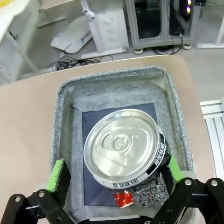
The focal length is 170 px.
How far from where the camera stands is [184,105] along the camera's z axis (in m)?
0.356

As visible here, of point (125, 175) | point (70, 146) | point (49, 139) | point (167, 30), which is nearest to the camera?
point (125, 175)

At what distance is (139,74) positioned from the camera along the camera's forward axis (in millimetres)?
319

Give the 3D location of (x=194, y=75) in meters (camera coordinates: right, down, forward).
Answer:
(0.709, -0.311, 1.319)

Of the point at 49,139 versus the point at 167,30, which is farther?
the point at 167,30

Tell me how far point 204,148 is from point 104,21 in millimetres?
1325

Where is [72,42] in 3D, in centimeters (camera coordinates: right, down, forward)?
(-43.3, -76.3, 172.2)

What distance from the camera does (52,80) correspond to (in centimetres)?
45.2

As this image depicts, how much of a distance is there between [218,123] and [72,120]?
429 mm

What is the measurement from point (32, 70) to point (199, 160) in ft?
5.608

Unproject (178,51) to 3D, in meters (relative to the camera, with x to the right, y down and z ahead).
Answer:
(0.635, -0.579, 1.460)

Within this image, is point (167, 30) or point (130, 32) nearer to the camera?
point (167, 30)

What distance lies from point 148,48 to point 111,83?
1328 millimetres

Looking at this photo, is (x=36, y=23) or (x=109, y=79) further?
(x=36, y=23)

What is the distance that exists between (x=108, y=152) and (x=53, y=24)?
8.023 feet

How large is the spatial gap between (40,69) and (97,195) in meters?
1.709

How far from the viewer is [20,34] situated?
5.737 feet

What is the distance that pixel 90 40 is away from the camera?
173.9 centimetres

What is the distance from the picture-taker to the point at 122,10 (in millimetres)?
1212

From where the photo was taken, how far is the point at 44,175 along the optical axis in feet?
1.113

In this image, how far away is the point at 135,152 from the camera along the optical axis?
12.5cm

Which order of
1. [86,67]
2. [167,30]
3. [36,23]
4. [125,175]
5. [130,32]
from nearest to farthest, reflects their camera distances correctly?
[125,175] < [86,67] < [167,30] < [130,32] < [36,23]

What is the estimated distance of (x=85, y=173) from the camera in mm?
318
